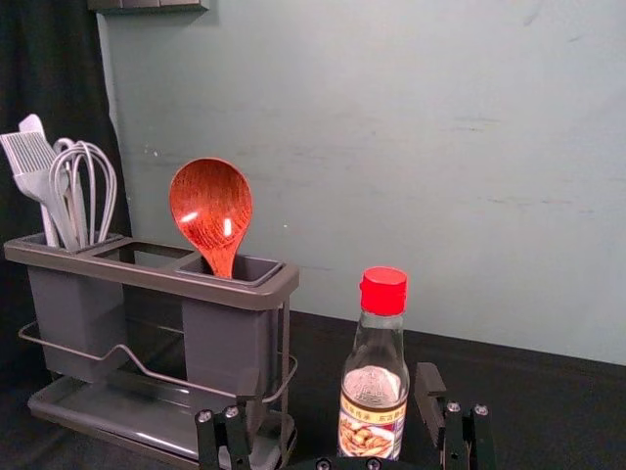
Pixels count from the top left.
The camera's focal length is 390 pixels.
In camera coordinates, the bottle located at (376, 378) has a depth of 24.8cm.
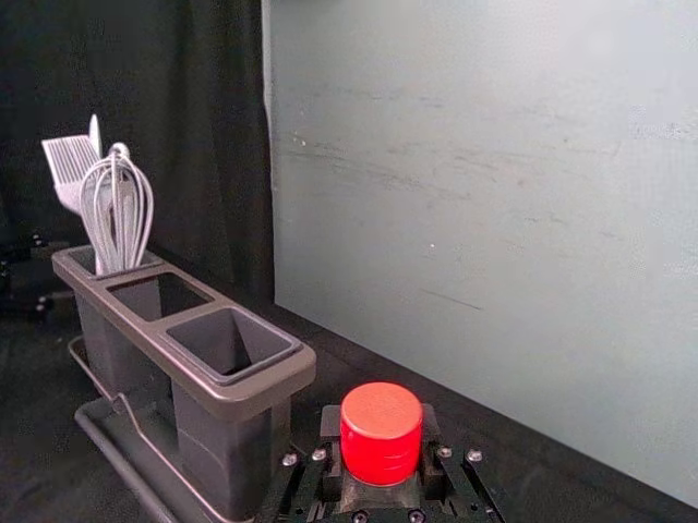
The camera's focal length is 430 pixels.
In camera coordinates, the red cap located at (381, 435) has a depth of 12.0cm.
